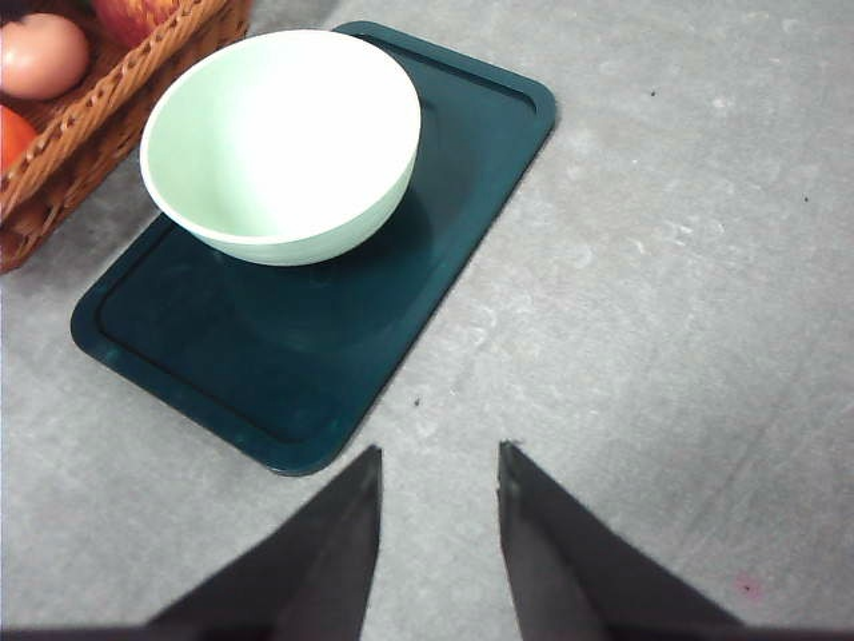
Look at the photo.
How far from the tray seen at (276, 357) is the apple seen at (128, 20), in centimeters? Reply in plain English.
About 22.1 cm.
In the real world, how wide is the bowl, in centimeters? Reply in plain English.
About 13.1 cm across.
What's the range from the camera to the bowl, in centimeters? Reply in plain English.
Its depth is about 34.0 cm.
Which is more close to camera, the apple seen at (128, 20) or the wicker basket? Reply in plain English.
The wicker basket sits closer.
